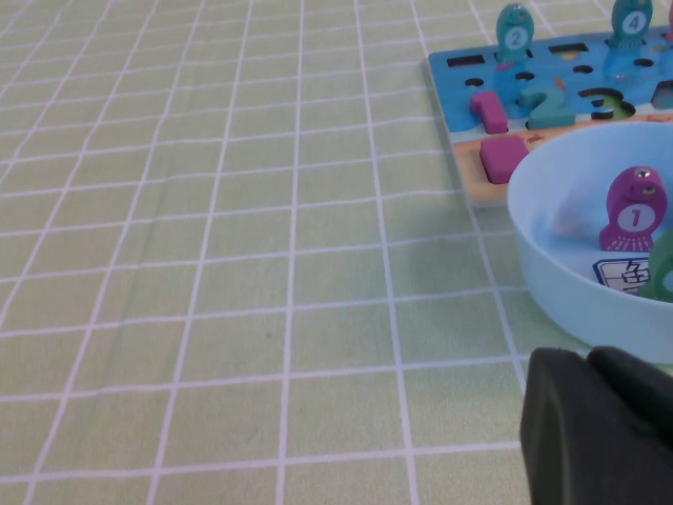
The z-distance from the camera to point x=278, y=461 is 243 millimetres.
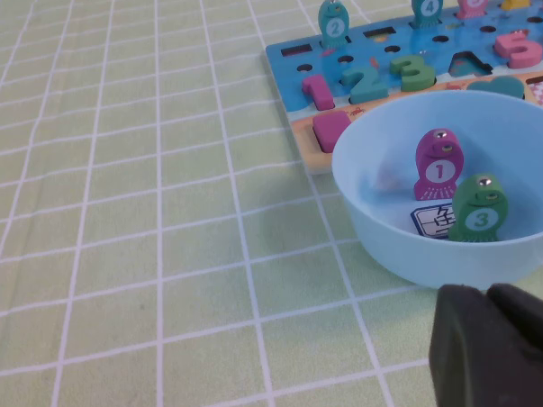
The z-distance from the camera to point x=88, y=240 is 327 millimetres.
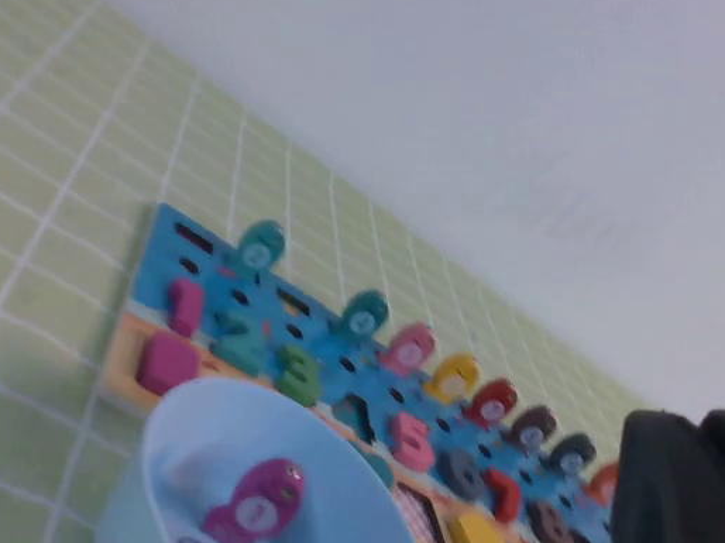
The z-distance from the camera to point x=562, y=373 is 811 millimetres.
